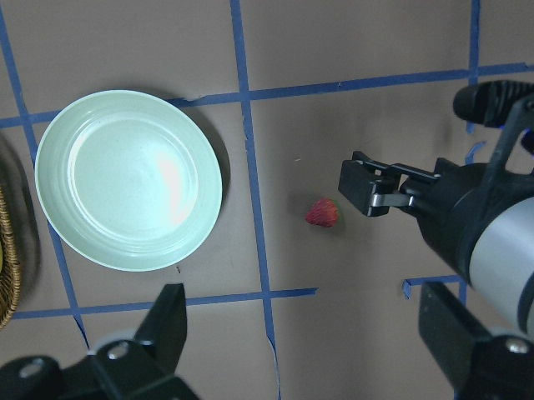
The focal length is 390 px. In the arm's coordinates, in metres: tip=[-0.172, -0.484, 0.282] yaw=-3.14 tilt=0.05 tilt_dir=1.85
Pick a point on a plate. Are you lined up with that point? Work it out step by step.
Plate: at (128, 172)
Where the gripper would land: (286, 170)
Gap right in the image ~ -0.172 m
Gap up in the image ~ 0.000 m
Image right, in the arm's axes = (cos(yaw), sin(yaw)) = (cos(-3.14), sin(-3.14)) = (-1.000, -0.002)
Image up, in the arm's axes = (-sin(yaw), cos(yaw)) = (0.002, -1.000)
Move = gap right * image right + gap up * image up = -0.172 * (-1.000, -0.002) + 0.000 * (0.002, -1.000) = (0.172, 0.000) m
New position = tip + move = (-0.172, -0.484) + (0.172, 0.000) = (0.000, -0.484) m
Length of the move = sqrt(0.172**2 + 0.000**2) = 0.172 m
Lined up (within 0.02 m)? 0.172 >= 0.02, so no
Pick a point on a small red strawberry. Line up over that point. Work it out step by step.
Small red strawberry: at (323, 214)
Where the gripper would land: (286, 170)
Gap right in the image ~ 0.040 m
Gap up in the image ~ -0.050 m
Image right, in the arm's axes = (cos(yaw), sin(yaw)) = (cos(-3.14), sin(-3.14)) = (-1.000, -0.002)
Image up, in the arm's axes = (-sin(yaw), cos(yaw)) = (0.002, -1.000)
Move = gap right * image right + gap up * image up = 0.040 * (-1.000, -0.002) + (-0.050) * (0.002, -1.000) = (-0.040, 0.050) m
New position = tip + move = (-0.172, -0.484) + (-0.040, 0.050) = (-0.212, -0.434) m
Length of the move = sqrt((-0.040)**2 + 0.050**2) = 0.064 m
Lined up to begin with (within 0.02 m)? 0.064 >= 0.02, so no
